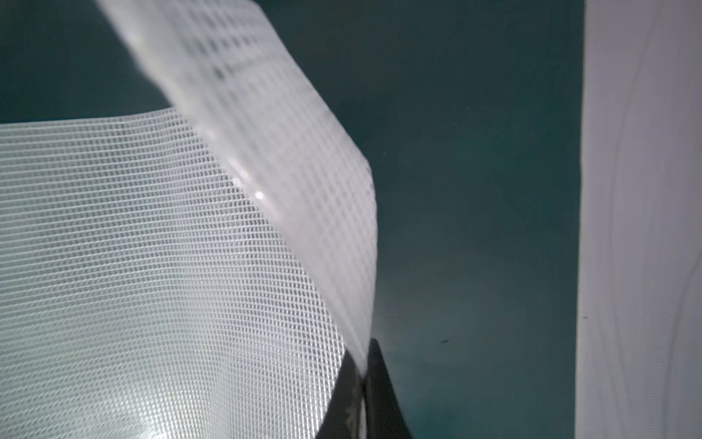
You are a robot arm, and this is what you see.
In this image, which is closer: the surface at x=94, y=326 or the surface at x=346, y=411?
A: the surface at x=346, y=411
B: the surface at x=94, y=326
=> A
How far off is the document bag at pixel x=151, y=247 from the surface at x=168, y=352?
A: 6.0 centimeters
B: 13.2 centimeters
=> A
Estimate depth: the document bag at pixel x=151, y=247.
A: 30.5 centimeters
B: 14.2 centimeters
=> B
